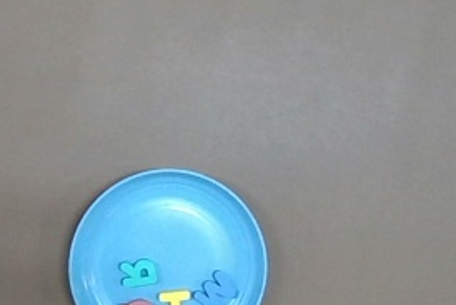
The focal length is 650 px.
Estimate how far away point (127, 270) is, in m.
0.654
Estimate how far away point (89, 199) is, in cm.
65.9
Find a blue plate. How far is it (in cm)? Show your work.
Pixel: (170, 254)
Opposite edges: (70, 267), (267, 267)
Size in pixels = 267 - 70 = 197 px
Actual size ≈ 19.6 cm
Distance = focal length × actual size / size in pixels = 650 × 19.6 / 197 = 64.7 cm
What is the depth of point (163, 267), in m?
0.658
